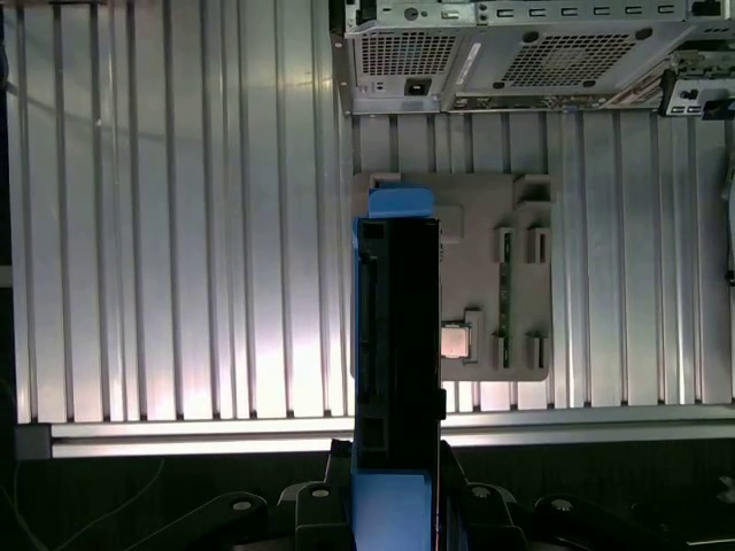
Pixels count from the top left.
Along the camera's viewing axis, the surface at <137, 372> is 49 centimeters out.
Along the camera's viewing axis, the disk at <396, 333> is 12 centimeters out.
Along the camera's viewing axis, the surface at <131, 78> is 48 centimeters out.
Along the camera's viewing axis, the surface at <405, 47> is 34 centimeters out.
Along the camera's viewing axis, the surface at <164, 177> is 48 centimeters out.
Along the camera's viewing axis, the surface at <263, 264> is 48 centimeters out.
